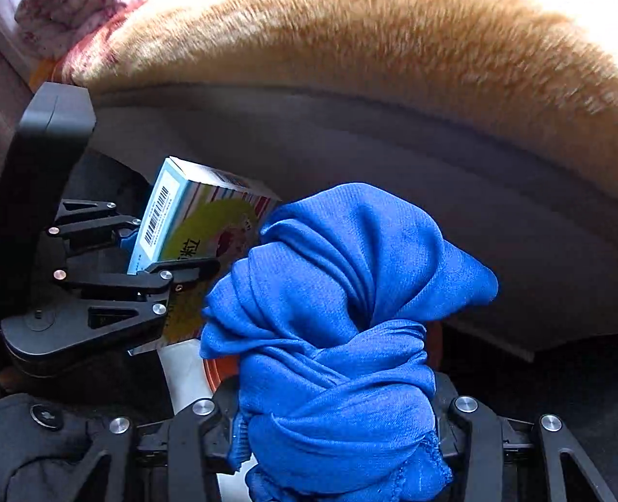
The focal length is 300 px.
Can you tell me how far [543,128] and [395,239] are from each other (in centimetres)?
6.4

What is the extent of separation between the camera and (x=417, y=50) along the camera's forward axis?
0.078 m

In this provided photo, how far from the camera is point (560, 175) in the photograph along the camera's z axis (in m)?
0.079

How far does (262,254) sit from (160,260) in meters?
0.089

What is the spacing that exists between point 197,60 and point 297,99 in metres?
0.063

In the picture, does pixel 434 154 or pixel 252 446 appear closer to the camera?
pixel 252 446

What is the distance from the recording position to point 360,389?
0.227 feet

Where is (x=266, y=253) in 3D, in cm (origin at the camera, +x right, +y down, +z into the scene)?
(-1.3, 0.1, 9.3)

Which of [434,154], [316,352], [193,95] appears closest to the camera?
[316,352]

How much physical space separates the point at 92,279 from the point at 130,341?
3.5cm

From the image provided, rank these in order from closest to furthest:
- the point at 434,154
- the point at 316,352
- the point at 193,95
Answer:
the point at 316,352 < the point at 434,154 < the point at 193,95

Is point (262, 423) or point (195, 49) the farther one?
point (195, 49)

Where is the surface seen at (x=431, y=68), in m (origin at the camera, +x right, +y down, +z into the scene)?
(0.038, -0.062, 0.079)

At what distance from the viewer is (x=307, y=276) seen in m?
0.085

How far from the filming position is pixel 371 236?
86 mm

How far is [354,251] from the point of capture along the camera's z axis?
8.4 cm

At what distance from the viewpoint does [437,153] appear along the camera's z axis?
123 millimetres

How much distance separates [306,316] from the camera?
8.1 cm

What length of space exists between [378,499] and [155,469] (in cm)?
6.3

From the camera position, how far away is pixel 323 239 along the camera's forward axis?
8.8cm

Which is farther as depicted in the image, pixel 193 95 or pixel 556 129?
pixel 193 95

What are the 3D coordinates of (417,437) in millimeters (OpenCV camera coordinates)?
(26, 46, 60)
